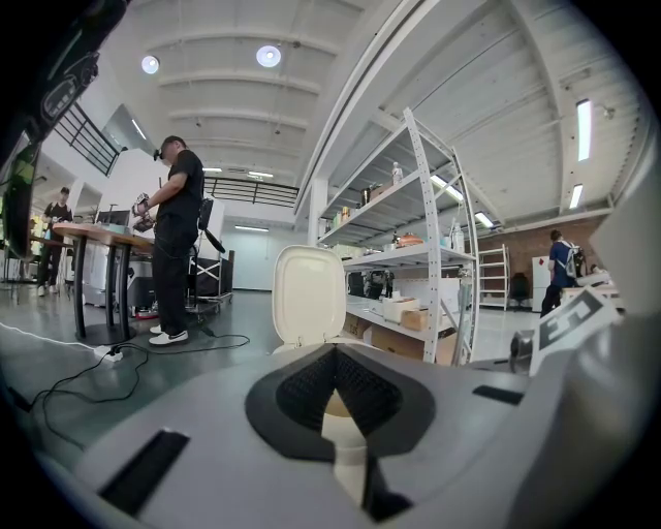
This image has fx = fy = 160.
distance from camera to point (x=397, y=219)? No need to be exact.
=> approx. 137 cm
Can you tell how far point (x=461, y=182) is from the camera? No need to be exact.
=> approx. 91 cm
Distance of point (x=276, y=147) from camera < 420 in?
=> yes
